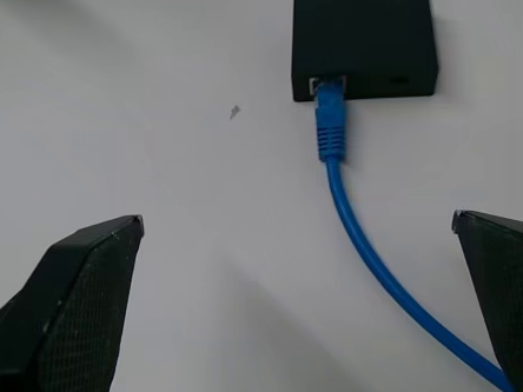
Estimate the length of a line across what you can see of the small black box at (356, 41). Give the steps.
Physical size: about 5.4 cm
Edges: (293, 44), (434, 38)
Size in pixels = sqrt((434 - 293)^2 + (44 - 38)^2) = 141 px
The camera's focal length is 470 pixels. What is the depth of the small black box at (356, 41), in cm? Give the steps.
Distance from the camera = focal length * physical size / size in pixels = 470 * 5.4 / 141 = 18.0 cm
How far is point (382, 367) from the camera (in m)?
0.145
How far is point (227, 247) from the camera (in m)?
0.171
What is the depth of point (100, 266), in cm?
7.6
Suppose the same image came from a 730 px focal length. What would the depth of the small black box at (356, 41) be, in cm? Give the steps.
Distance from the camera = focal length * physical size / size in pixels = 730 * 5.4 / 141 = 28.0 cm
